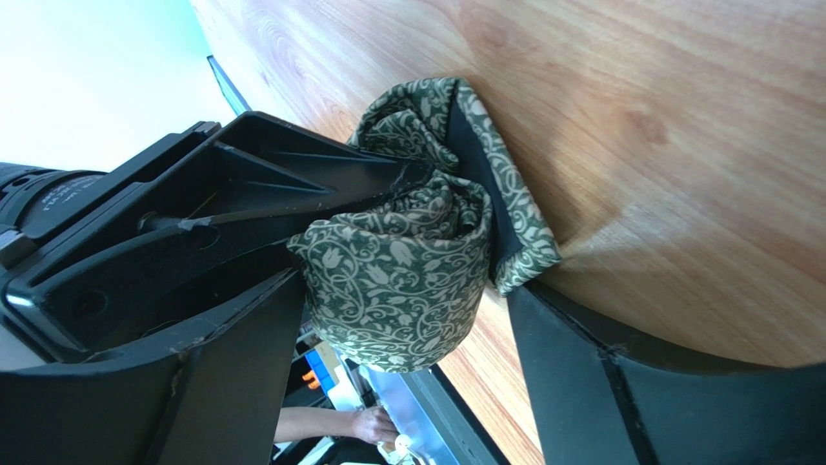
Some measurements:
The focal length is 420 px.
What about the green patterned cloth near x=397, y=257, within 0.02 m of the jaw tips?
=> No
